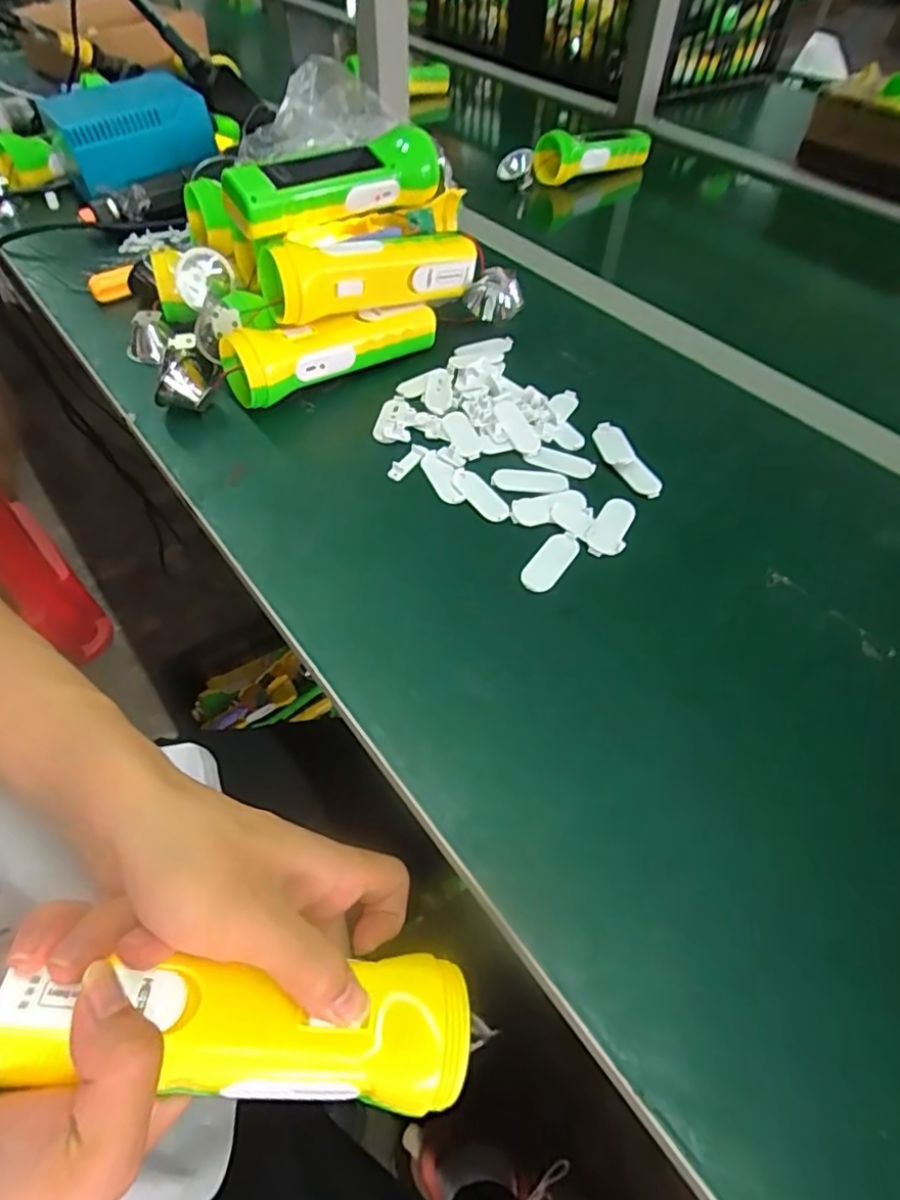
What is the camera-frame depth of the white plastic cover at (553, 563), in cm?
36.0
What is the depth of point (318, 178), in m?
0.42
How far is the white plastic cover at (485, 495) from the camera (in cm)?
39.1
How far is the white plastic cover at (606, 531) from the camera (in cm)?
37.8
